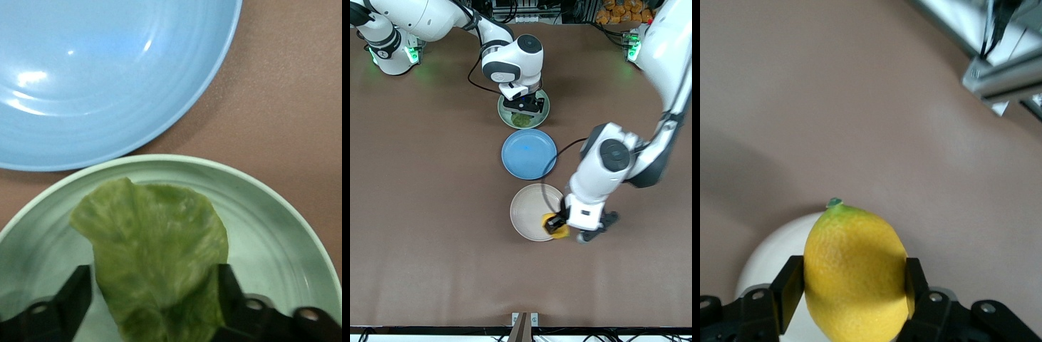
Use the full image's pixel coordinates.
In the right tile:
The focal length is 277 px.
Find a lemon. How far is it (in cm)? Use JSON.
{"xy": [855, 271], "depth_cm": 13.0}
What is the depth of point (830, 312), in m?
0.13
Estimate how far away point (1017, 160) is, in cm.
40.8
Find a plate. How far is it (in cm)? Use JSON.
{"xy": [766, 264], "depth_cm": 29.8}
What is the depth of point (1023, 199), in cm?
41.6
